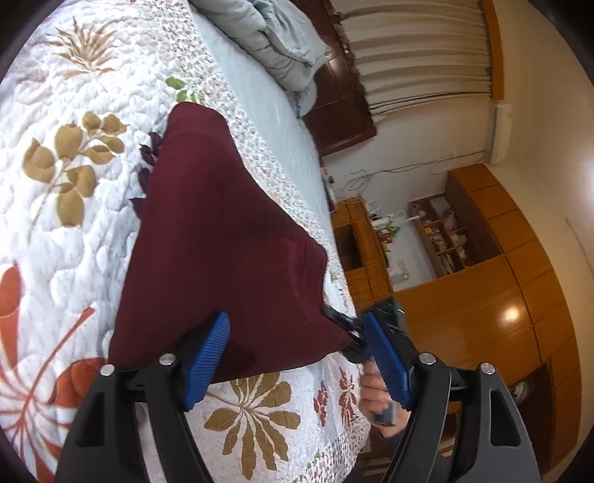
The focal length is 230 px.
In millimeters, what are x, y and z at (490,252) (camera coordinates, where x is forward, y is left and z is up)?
(1688, -1958, 9)

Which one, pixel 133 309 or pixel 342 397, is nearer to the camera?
pixel 133 309

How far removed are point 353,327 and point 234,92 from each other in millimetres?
538

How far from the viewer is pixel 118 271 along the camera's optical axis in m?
0.097

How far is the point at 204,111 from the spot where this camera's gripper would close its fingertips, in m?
0.184

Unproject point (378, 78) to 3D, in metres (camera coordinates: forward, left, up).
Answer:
(1.319, -0.642, 1.375)

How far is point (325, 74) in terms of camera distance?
1.301 metres

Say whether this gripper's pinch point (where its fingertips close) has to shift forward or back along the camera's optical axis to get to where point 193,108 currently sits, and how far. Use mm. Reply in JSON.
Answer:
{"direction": "forward", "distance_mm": 27}

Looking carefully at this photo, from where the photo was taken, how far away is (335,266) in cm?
81.3

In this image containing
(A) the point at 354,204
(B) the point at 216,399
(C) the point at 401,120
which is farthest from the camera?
(A) the point at 354,204

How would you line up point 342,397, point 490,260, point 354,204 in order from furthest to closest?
point 354,204 → point 490,260 → point 342,397

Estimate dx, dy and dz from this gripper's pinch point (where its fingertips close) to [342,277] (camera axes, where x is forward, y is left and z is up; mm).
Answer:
(761, -183, -64)

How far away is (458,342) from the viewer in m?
1.355

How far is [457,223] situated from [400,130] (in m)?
1.324

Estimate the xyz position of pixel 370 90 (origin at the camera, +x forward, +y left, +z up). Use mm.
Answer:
(1415, -593, 1298)

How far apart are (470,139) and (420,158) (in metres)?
0.714

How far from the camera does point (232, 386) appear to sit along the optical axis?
15.7cm

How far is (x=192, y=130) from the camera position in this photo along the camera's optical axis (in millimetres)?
139

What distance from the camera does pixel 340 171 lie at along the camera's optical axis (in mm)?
2203

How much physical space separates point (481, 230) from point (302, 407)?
8.263ft

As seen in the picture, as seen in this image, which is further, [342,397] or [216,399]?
[342,397]

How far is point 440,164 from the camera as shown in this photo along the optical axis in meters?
2.112

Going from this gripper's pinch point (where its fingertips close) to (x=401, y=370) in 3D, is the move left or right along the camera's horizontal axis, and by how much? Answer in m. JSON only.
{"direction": "right", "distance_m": 0.038}

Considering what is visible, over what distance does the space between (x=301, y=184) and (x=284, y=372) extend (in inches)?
24.67

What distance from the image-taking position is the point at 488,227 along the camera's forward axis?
5.468 feet

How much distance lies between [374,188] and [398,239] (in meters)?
0.746

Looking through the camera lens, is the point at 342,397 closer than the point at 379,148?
Yes
